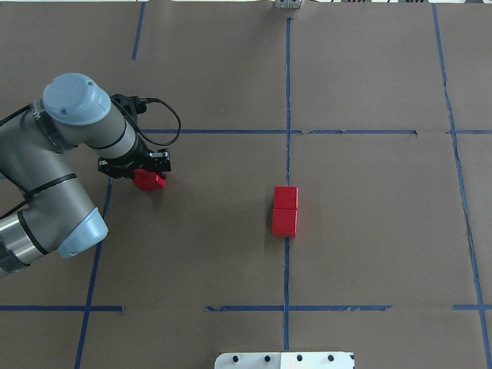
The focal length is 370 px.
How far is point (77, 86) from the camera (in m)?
0.52
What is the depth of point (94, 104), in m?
0.53
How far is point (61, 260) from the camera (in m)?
0.79
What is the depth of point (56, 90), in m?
0.52
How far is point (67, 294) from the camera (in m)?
0.76
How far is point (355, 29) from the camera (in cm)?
101.1
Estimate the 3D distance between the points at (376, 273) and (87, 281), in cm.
59.8
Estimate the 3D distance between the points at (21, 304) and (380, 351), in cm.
72.4
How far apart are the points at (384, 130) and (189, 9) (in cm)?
62.6
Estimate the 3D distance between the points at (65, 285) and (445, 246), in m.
0.80
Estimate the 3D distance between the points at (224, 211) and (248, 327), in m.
0.25
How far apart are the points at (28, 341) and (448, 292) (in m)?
0.84
